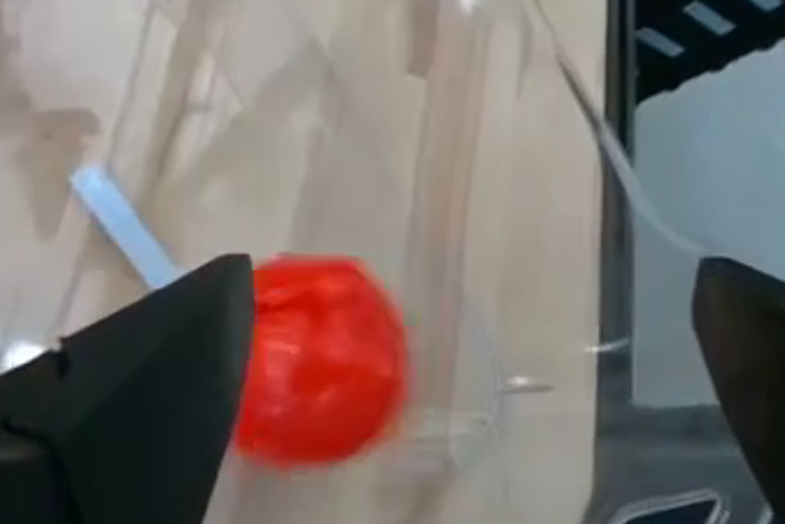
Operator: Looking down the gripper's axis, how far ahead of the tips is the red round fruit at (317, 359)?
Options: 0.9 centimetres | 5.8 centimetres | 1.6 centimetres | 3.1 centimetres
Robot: 5.8 centimetres
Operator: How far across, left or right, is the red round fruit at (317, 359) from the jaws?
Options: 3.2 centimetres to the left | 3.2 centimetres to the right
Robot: 3.2 centimetres to the left
